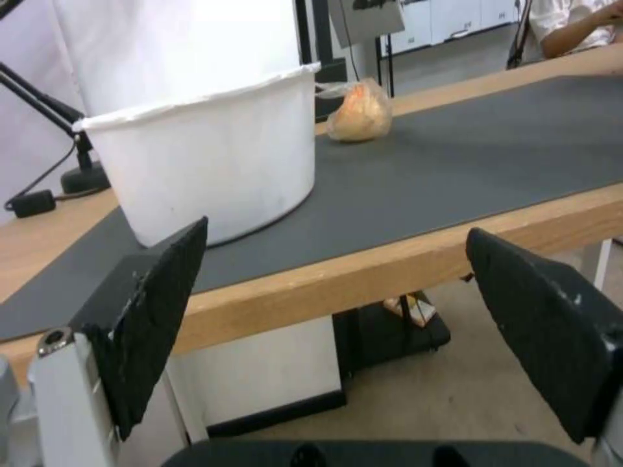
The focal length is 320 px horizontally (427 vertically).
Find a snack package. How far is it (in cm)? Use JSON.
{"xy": [362, 119], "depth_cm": 45.9}
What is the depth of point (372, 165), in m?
0.384
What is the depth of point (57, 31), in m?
0.702
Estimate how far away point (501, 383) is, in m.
1.052
